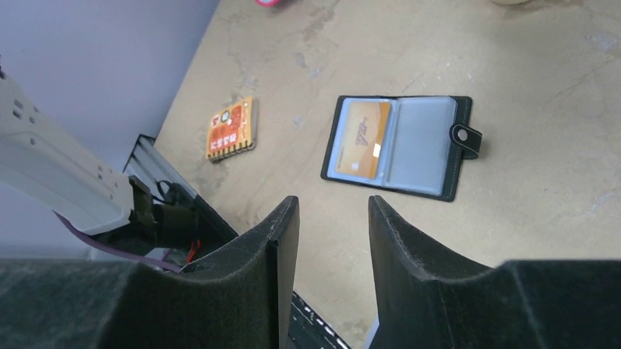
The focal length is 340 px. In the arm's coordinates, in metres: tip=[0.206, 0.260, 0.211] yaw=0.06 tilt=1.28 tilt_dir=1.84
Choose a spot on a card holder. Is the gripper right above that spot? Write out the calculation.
Card holder: pixel (402, 140)
Where the gripper would land: (460, 241)
Error right in the picture ≈ -0.044 m
Error up in the picture ≈ 0.105 m
Picture right, in the arm's axes = (cos(yaw), sin(yaw)) = (cos(0.06), sin(0.06)) = (0.998, 0.060)
Picture up, in the arm's axes = (-sin(yaw), cos(yaw)) = (-0.060, 0.998)
Move = error right * picture right + error up * picture up = -0.044 * (0.998, 0.060) + 0.105 * (-0.060, 0.998) = (-0.050, 0.102) m
Goal = tip + move = (0.206, 0.260) + (-0.050, 0.102) = (0.156, 0.362) m
Distance to move = sqrt((-0.050)^2 + 0.102^2) = 0.114 m
Lined up (within 0.02 m)? 0.114 >= 0.02, so no
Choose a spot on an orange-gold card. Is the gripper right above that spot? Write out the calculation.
Orange-gold card: pixel (365, 123)
Where the gripper would land: (460, 241)
Error right in the picture ≈ -0.085 m
Error up in the picture ≈ 0.135 m
Picture right, in the arm's axes = (cos(yaw), sin(yaw)) = (cos(0.06), sin(0.06)) = (0.998, 0.060)
Picture up, in the arm's axes = (-sin(yaw), cos(yaw)) = (-0.060, 0.998)
Move = error right * picture right + error up * picture up = -0.085 * (0.998, 0.060) + 0.135 * (-0.060, 0.998) = (-0.093, 0.130) m
Goal = tip + move = (0.206, 0.260) + (-0.093, 0.130) = (0.113, 0.390) m
Distance to move = sqrt((-0.093)^2 + 0.130^2) = 0.160 m
Lined up (within 0.02 m)? 0.160 >= 0.02, so no
